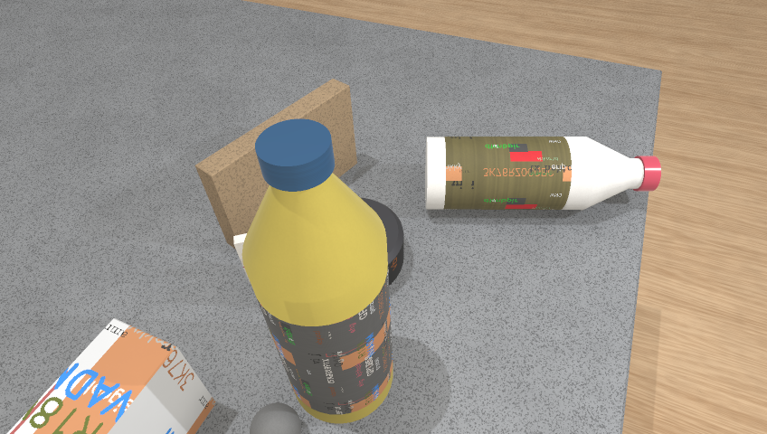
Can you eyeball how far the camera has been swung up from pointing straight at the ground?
~43 degrees
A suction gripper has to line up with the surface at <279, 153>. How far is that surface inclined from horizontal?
~0 degrees
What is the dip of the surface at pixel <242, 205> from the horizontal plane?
~90 degrees
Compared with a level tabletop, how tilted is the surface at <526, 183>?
~64 degrees
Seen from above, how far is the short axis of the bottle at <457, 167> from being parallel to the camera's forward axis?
~2 degrees
